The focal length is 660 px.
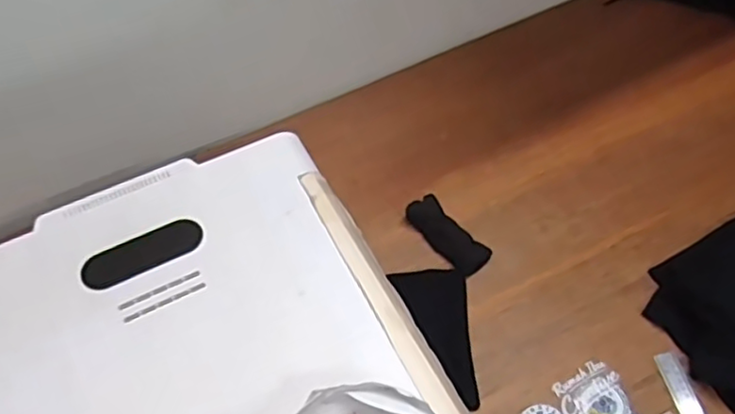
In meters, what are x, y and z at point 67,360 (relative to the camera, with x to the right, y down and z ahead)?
(-0.281, 0.146, 0.633)

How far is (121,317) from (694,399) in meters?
0.652

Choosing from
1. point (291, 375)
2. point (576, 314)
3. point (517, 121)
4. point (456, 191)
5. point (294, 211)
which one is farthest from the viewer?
point (517, 121)

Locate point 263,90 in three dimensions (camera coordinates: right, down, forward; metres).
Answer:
(-0.187, -0.210, 1.256)

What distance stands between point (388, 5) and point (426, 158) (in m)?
0.356

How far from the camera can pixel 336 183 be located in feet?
3.095

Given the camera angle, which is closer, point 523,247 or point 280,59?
point 523,247

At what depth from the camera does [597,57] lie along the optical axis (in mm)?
1071

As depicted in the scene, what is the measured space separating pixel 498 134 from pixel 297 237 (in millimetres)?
432

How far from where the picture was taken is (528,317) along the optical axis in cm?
81.8

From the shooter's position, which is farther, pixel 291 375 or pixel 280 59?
pixel 280 59

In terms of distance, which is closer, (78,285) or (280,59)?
(78,285)

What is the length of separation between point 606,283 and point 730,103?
1.276 ft

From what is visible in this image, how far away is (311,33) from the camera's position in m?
1.181

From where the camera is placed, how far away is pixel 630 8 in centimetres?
112.3

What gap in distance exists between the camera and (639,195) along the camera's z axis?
0.936 m

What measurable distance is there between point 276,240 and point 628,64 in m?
0.679

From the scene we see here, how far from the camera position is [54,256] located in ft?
2.265

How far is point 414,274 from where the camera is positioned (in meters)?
0.850

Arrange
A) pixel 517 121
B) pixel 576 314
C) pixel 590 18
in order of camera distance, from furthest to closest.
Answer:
pixel 590 18 → pixel 517 121 → pixel 576 314

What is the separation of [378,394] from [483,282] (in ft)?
1.066

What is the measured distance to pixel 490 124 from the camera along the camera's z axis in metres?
1.001

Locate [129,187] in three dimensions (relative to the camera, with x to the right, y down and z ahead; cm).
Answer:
(-25.4, -1.9, 74.0)
